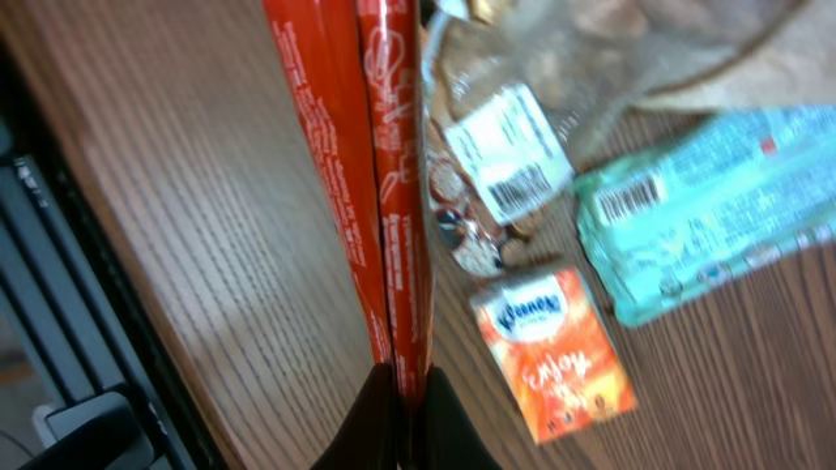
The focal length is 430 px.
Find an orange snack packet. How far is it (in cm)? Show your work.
Location: (544, 333)
Edge pixels: (518, 275), (585, 424)
Apparent span = √((585 - 518)² + (424 - 275)²) = 163 px
Physical span ≈ 7.6 cm
Depth = focal length × physical span / apparent span = 430 × 7.6 / 163 = 20.0 cm
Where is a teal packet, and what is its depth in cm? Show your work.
Location: (712, 203)
Edge pixels: (691, 135), (750, 269)
Apparent span = √((750 - 691)² + (269 - 135)²) = 146 px
Physical span ≈ 6.3 cm
Depth = focal length × physical span / apparent span = 430 × 6.3 / 146 = 18.6 cm
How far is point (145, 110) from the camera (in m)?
0.225
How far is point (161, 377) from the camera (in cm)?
23.4
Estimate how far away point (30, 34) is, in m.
0.227
